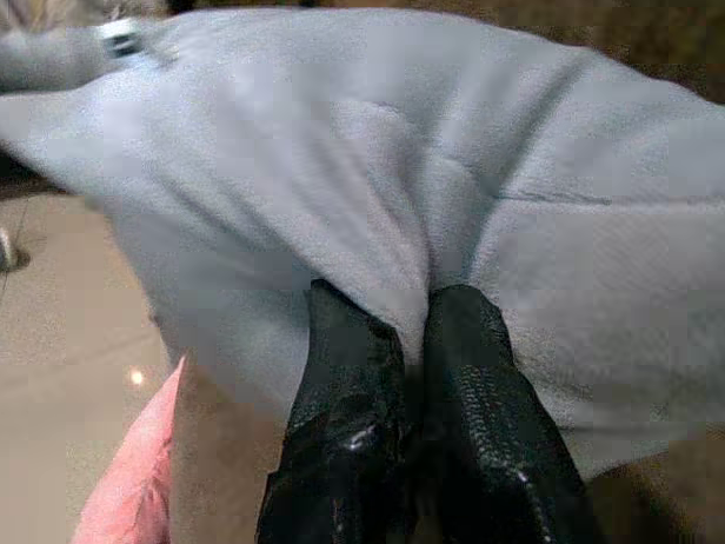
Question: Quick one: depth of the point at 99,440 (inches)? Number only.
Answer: 35.7

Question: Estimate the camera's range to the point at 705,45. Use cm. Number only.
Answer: 39.9

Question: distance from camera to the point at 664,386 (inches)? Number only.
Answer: 3.2

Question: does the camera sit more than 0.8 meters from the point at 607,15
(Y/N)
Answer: N.

